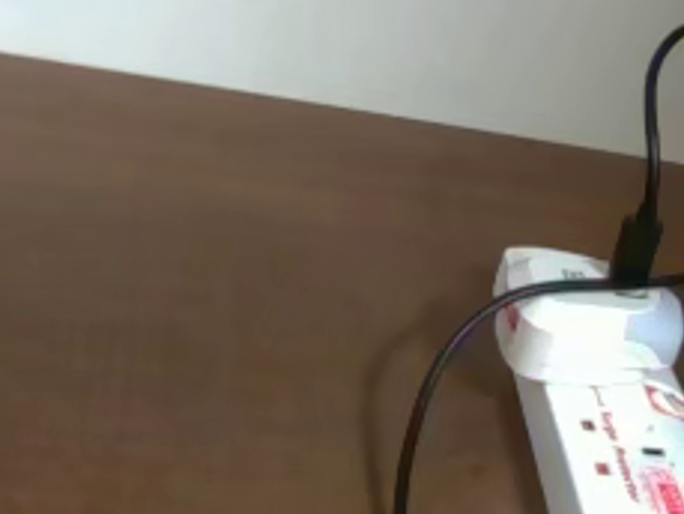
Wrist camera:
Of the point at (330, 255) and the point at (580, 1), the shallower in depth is the point at (330, 255).
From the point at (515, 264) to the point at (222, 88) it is 0.262 m.
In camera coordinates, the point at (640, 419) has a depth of 0.361 m.
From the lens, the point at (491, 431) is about 0.386 m away.
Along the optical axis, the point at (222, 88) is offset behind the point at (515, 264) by 0.178 m.
